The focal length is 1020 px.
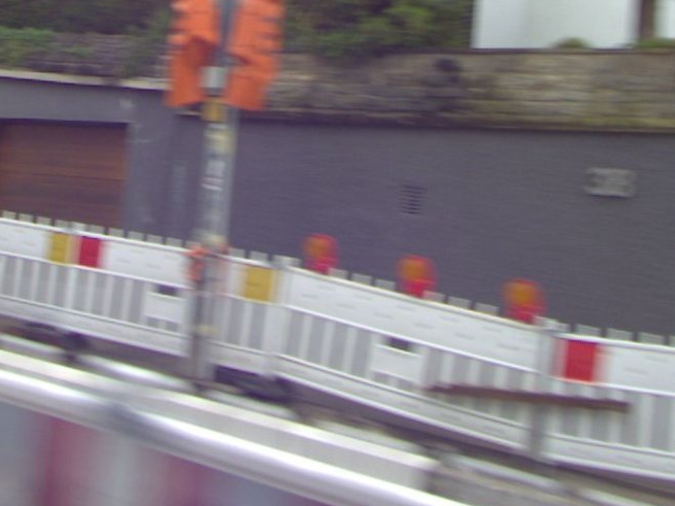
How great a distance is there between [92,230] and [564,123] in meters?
5.20

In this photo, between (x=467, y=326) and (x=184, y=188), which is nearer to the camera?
(x=467, y=326)

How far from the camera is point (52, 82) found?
36.6 ft

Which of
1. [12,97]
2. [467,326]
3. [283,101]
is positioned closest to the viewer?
[467,326]

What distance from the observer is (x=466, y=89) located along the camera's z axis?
31.8 feet

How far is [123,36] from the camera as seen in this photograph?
11.4m

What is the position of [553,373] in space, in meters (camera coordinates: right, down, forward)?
(1.79, 0.96, 9.05)

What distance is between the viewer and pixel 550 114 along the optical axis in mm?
9393

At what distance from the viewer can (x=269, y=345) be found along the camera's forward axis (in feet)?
28.3

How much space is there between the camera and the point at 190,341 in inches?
349

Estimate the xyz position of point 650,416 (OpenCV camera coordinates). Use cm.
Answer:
(220, 111, 777)

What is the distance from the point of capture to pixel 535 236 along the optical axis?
9.24m

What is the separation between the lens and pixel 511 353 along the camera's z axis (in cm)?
798

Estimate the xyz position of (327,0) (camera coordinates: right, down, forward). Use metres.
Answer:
(-0.10, -2.38, 9.90)

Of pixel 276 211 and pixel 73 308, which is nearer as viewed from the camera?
pixel 73 308

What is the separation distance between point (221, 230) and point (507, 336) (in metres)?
2.45

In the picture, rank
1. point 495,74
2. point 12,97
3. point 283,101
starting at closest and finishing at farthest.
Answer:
point 495,74
point 283,101
point 12,97

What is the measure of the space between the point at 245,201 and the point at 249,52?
7.42ft

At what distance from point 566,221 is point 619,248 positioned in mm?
494

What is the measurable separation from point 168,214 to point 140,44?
2.00 meters

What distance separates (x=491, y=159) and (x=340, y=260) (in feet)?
5.52

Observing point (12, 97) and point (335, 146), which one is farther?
point (12, 97)

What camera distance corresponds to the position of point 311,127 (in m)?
10.1
